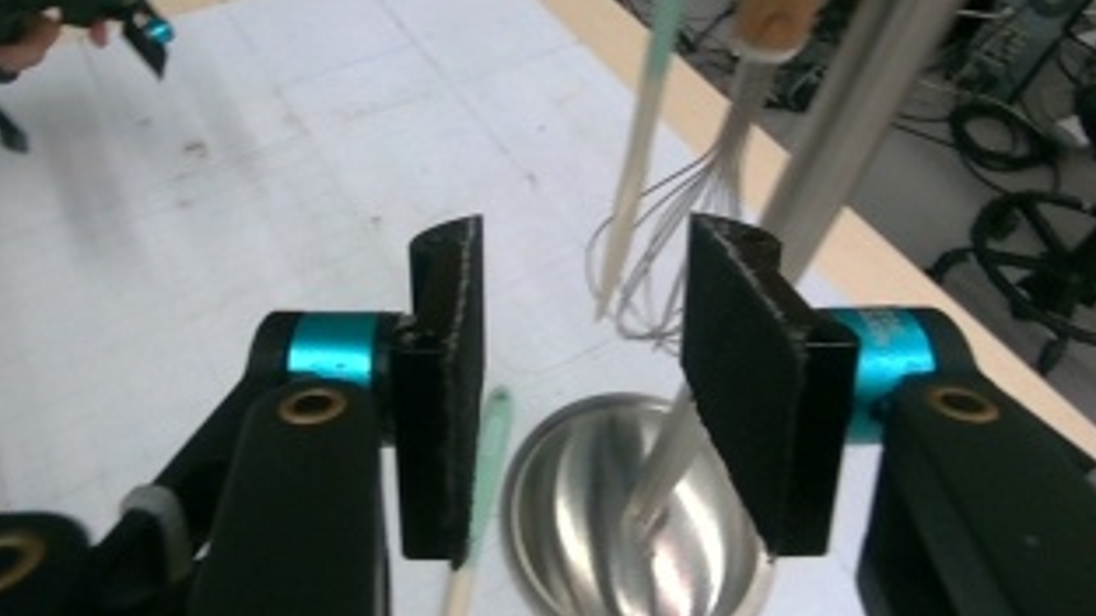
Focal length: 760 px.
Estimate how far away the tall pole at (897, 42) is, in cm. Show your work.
True size ≈ 1.7 cm
Edge pixels: (856, 20), (927, 58)
Size in pixels = √((927 − 856)² + (58 − 20)²) = 81 px
Distance from the camera = focal length × true size ÷ size in pixels = 760 × 1.7 ÷ 81 = 16.0 cm
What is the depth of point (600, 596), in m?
0.380
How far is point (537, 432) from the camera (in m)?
0.437
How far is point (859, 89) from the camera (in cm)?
17.3
